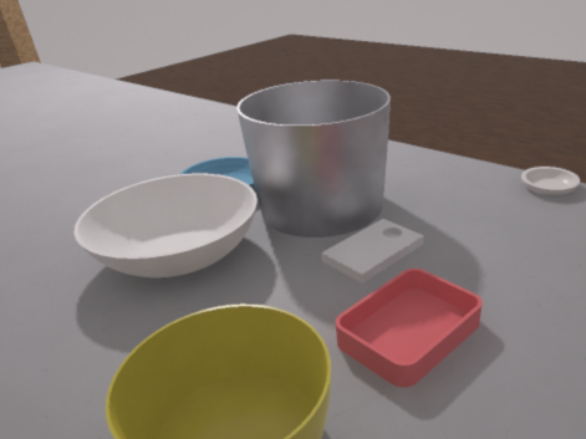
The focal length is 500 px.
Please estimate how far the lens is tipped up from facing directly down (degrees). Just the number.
62
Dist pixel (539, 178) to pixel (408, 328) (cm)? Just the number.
28.0
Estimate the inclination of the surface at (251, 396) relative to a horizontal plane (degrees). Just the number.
0
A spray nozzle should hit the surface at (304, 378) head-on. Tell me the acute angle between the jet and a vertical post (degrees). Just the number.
76
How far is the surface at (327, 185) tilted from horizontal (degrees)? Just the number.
86
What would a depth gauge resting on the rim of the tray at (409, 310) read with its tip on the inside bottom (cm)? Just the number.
1.6
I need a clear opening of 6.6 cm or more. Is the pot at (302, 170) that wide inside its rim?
yes
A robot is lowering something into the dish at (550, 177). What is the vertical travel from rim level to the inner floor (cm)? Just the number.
0.9
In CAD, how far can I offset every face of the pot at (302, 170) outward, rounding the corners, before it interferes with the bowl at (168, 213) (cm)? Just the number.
0.8
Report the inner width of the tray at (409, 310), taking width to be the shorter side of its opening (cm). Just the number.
5.9
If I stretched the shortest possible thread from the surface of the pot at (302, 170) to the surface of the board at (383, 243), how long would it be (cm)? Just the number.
1.2
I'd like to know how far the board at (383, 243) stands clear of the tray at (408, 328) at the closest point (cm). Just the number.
3.0
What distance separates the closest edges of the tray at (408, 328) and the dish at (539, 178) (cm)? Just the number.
19.5
